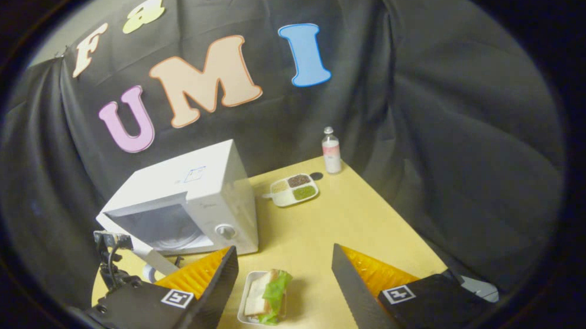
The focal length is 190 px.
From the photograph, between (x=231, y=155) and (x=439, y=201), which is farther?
(x=439, y=201)

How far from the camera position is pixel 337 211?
535 millimetres

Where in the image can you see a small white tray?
[246,319]

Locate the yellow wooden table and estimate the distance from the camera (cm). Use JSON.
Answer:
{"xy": [330, 230], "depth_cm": 47.6}

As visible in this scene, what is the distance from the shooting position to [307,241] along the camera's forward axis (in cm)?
46.1

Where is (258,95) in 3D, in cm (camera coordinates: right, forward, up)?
(-12.1, 63.4, 28.4)

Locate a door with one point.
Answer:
[155, 258]

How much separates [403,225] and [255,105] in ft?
2.143

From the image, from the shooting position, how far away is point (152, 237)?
0.479 meters

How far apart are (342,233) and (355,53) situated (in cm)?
72.7

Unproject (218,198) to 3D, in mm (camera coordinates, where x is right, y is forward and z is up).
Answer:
(-145, 341, -75)

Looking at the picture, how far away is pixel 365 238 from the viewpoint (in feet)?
1.385

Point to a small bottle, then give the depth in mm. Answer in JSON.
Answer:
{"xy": [331, 150], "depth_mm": 645}

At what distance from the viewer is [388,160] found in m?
0.890

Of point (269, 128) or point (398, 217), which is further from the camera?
point (269, 128)

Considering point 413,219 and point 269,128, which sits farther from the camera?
point 413,219

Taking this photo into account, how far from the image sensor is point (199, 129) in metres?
0.650

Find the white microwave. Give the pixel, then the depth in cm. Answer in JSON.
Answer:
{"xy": [200, 189], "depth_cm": 34.1}

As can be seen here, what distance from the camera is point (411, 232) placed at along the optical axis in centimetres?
39.0

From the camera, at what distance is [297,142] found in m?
0.767

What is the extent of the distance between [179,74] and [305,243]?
29.80 inches

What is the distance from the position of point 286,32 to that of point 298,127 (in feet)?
1.420
